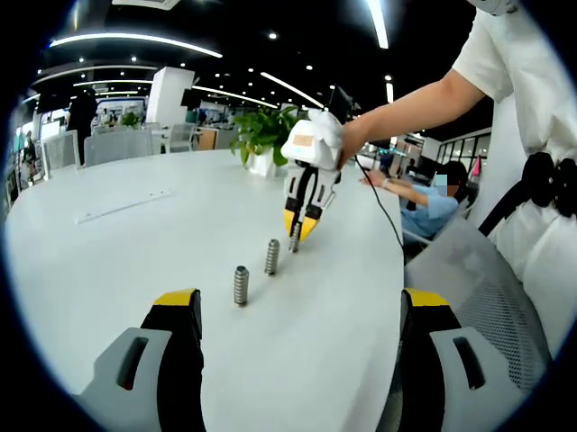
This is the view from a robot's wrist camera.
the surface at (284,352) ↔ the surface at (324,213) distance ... 40.6 centimeters
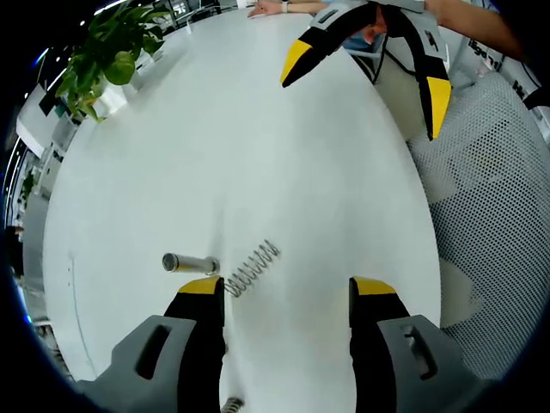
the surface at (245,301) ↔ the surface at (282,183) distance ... 10.6 centimeters
